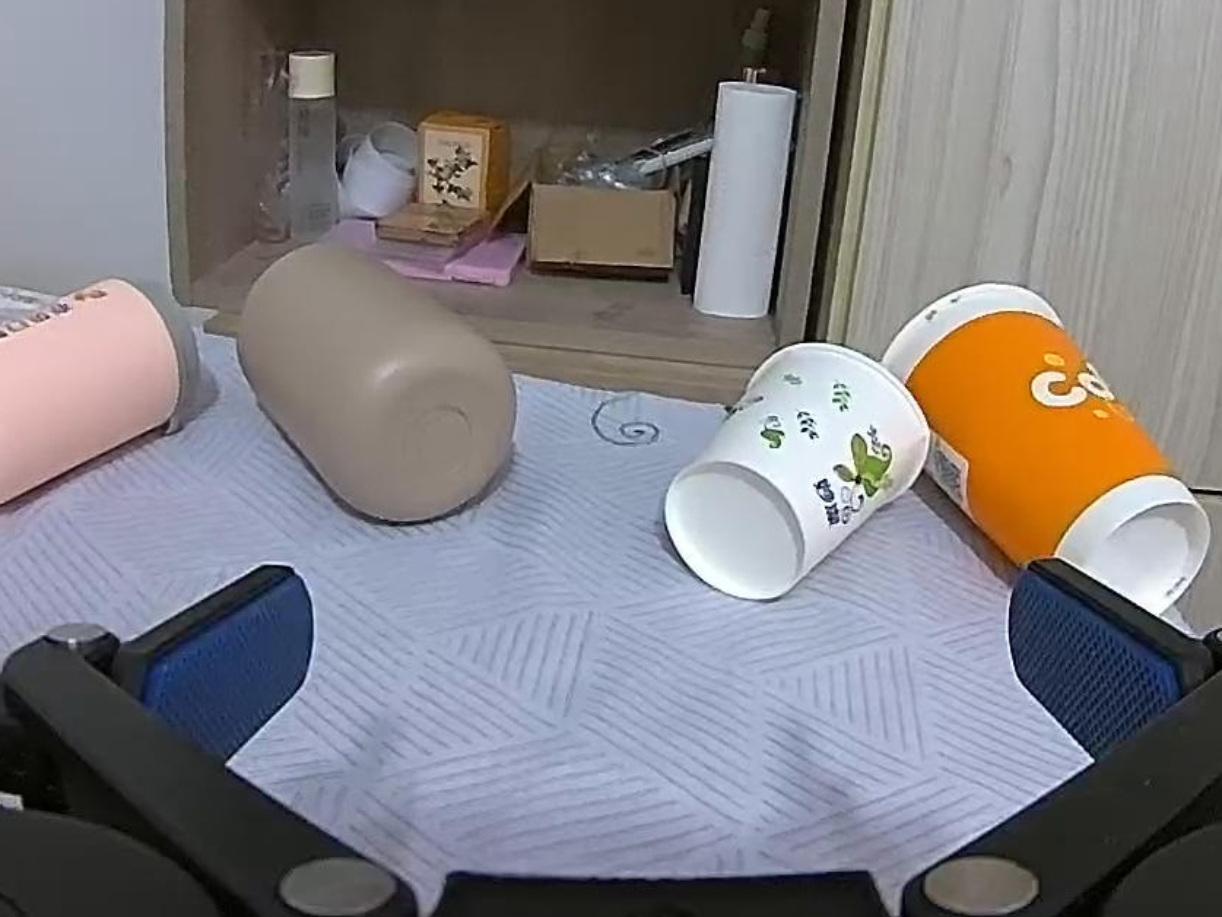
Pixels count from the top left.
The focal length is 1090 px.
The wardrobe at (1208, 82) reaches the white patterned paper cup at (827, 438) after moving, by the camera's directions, 300 millimetres left, 195 millimetres down and 279 millimetres back.
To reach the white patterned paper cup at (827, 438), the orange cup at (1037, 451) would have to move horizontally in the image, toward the left.
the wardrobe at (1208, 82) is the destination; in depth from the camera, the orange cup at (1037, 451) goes farther
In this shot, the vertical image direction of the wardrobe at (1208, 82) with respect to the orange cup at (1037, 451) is up.
